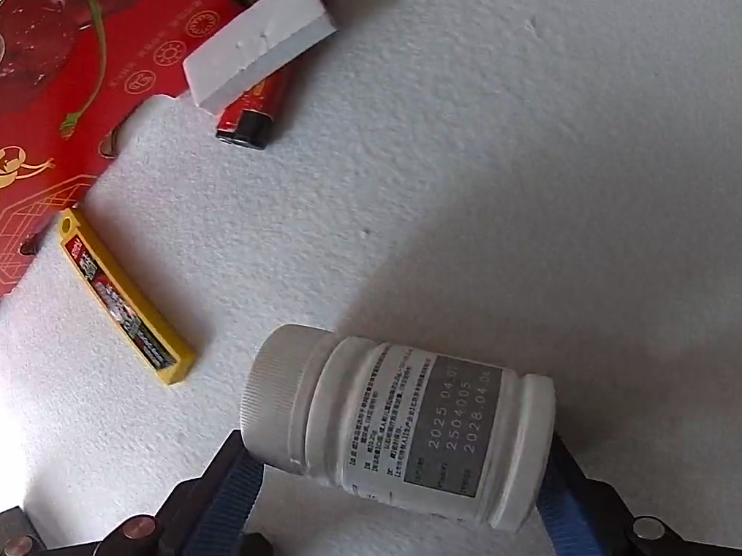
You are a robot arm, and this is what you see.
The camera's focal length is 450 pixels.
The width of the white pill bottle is 4 cm.
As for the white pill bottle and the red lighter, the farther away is the red lighter.
